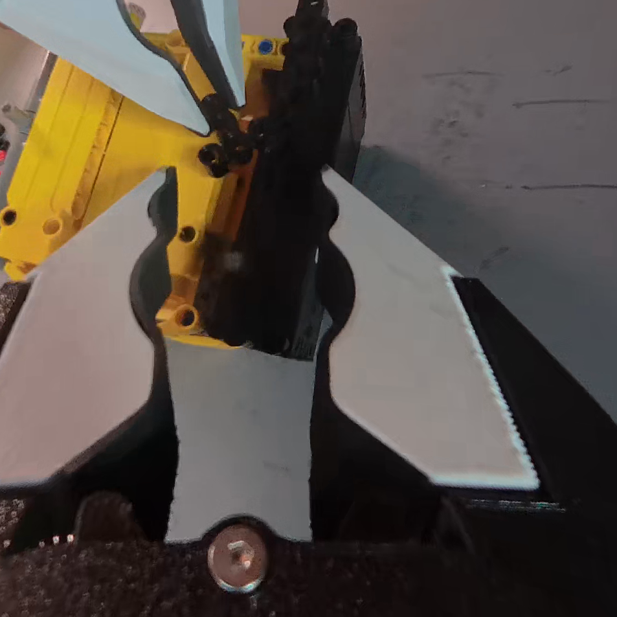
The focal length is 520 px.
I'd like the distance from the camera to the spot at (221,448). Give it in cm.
22.1cm
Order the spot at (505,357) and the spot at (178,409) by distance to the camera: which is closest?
the spot at (505,357)
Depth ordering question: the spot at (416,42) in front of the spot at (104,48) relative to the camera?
nope
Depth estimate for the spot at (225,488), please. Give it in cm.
21.7cm
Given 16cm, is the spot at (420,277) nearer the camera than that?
yep
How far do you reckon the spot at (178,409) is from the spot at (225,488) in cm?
3.7cm
